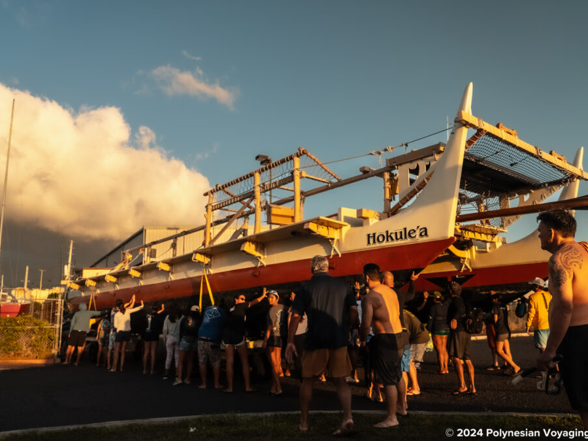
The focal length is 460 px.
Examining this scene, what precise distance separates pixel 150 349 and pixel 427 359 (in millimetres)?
7181

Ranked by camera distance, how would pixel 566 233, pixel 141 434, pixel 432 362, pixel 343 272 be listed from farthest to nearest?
pixel 432 362 > pixel 343 272 > pixel 141 434 > pixel 566 233

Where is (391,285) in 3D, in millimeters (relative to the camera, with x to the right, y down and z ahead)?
(1193, 792, 5683)

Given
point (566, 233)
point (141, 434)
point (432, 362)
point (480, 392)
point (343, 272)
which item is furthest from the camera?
point (432, 362)

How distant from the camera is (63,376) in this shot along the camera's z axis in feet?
32.0

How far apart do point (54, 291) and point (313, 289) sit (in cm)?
5006

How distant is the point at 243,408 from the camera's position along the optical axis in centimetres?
596

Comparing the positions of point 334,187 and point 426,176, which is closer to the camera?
point 426,176

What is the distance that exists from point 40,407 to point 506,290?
34.5 feet

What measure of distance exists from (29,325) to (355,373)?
969 centimetres

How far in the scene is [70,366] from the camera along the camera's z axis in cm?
1191

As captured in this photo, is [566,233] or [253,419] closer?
[566,233]

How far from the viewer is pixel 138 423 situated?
15.8 ft

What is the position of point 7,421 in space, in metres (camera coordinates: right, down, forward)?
(-3.39, 2.38, 5.40)

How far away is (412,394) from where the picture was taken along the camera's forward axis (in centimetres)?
678

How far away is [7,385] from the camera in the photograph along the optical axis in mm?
8335

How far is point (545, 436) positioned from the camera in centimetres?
393

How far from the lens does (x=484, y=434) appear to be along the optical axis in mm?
4067

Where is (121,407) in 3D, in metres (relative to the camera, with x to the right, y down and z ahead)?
(-2.33, 2.52, 6.18)

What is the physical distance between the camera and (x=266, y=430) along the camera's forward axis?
4.41 metres

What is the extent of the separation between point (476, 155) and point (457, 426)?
6887mm

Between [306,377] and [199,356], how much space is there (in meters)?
3.96

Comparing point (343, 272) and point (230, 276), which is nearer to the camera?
point (343, 272)
